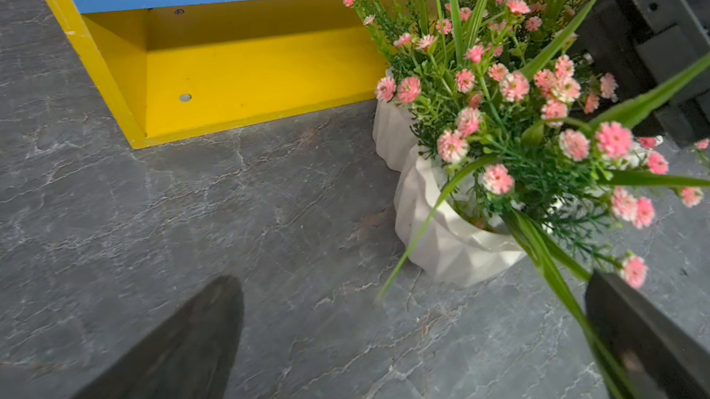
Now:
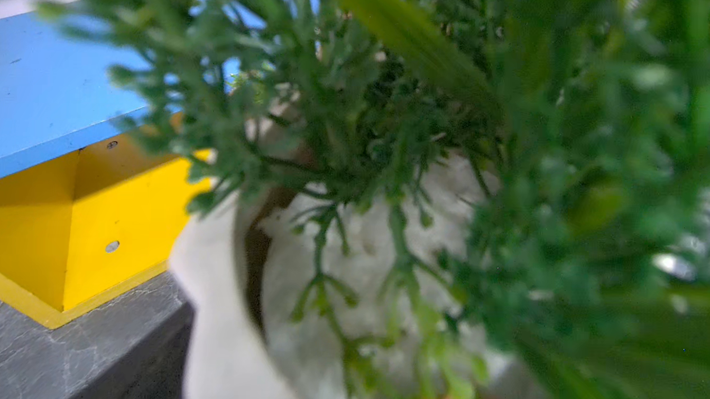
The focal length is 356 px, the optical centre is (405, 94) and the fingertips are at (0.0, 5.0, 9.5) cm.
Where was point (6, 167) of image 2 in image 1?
[150, 1]
